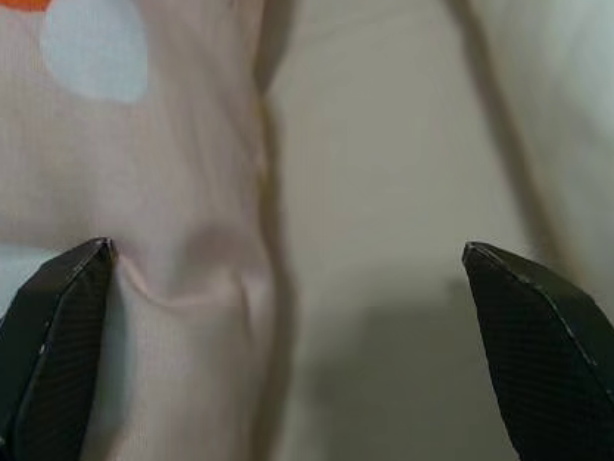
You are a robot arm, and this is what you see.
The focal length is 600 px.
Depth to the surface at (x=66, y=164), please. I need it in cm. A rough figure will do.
About 10 centimetres
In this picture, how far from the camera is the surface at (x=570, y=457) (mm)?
About 86 millimetres
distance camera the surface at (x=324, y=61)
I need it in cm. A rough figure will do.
About 24 centimetres
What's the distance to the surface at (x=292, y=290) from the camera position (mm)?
About 206 millimetres
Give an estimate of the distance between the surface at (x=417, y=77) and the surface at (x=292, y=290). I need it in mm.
About 93 millimetres
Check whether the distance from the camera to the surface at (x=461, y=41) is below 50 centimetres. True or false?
True
